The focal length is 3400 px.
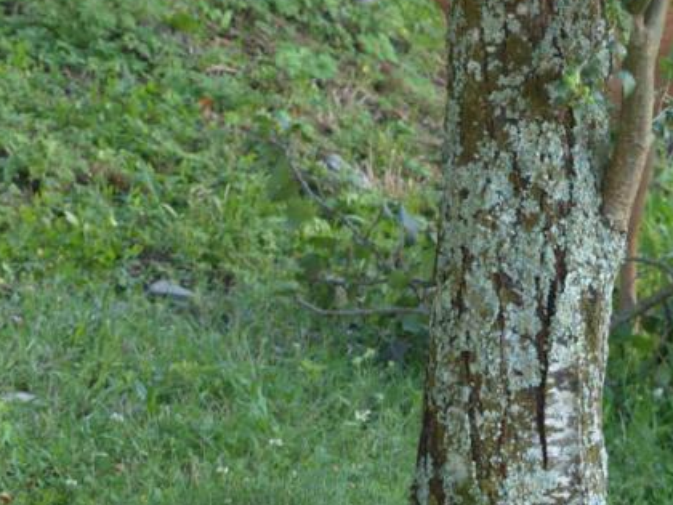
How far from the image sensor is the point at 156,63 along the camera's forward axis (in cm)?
1743

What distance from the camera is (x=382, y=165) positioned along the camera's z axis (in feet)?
57.0

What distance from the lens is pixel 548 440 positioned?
765 centimetres

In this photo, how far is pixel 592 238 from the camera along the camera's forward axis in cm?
764

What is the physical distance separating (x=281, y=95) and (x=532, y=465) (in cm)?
1040

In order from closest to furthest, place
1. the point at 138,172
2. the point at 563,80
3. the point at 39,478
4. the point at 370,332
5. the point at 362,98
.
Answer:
the point at 563,80
the point at 39,478
the point at 370,332
the point at 138,172
the point at 362,98

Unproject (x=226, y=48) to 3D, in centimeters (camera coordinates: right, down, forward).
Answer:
(-59, -110, 1842)

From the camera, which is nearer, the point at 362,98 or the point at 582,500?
the point at 582,500

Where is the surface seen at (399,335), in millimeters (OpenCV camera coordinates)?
(237, 312, 12761)

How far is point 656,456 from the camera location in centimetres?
1156

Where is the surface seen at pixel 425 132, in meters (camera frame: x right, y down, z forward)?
(0.49, -0.66, 18.67)

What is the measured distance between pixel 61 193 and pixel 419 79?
17.5 ft

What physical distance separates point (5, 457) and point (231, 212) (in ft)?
16.1

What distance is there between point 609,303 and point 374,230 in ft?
23.5

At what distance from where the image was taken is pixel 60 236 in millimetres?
13752

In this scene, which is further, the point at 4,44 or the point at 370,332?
the point at 4,44

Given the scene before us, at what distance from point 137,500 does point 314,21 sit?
998 centimetres

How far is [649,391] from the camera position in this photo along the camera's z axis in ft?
40.7

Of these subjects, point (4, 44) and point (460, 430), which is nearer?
point (460, 430)

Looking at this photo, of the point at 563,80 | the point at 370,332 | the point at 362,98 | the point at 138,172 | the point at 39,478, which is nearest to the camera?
the point at 563,80

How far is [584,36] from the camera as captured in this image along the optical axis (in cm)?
752

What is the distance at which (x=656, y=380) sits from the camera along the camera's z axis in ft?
40.4

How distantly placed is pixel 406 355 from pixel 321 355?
0.37 m
